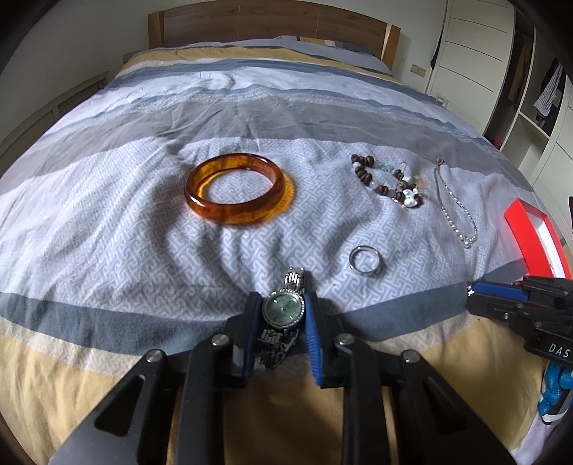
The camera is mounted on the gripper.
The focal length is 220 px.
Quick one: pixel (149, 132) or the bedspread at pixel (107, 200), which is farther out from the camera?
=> I'd go with pixel (149, 132).
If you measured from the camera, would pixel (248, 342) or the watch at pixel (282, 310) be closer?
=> Pixel (248, 342), it seems.
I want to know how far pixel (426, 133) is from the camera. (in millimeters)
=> Maybe 323 millimeters.
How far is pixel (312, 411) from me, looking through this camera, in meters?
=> Approximately 0.075 meters.
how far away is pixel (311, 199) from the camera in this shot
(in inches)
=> It's roughly 6.2 inches from the lens.
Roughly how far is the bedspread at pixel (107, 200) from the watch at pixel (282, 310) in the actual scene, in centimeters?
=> ~15.6 centimeters
